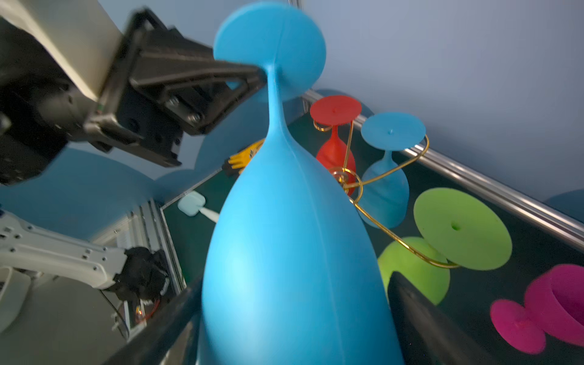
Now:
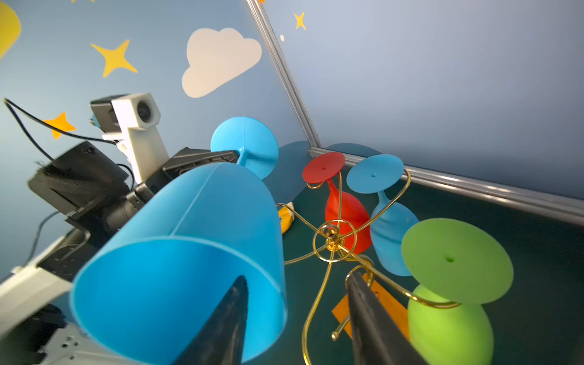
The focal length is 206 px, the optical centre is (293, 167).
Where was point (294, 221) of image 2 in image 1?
hidden
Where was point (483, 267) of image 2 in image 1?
[486, 240]
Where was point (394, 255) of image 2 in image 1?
[382, 211]
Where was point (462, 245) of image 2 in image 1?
[469, 217]
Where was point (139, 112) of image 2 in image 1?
moved
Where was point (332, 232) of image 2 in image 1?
[340, 179]
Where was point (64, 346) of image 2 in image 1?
[2, 237]
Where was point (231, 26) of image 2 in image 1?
out of view
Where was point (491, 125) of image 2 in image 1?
[488, 112]
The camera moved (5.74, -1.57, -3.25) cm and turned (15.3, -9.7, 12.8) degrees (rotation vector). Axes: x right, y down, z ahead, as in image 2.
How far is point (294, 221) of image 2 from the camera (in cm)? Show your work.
Same point in image 1: hidden, so can't triangulate
Estimated depth ≈ 79.2 cm
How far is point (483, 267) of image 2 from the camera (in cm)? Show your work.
Same point in image 1: (486, 240)
Lens distortion: small
With the camera's turn undone = (486, 240) rotated by (-15.3, 9.7, -12.8) degrees = (624, 266)
Disparity in x = 624 − 483 = 141 px
Pixels from centre = 624 − 293 = 331 px
Depth = (focal length × move right − pixels from centre × move ahead) / disparity = (206 × 5.74 − 331 × (-3.25)) / 141 = (1182.44 − (-1075.75)) / 141 = 2258.19 / 141 = 16.0 cm
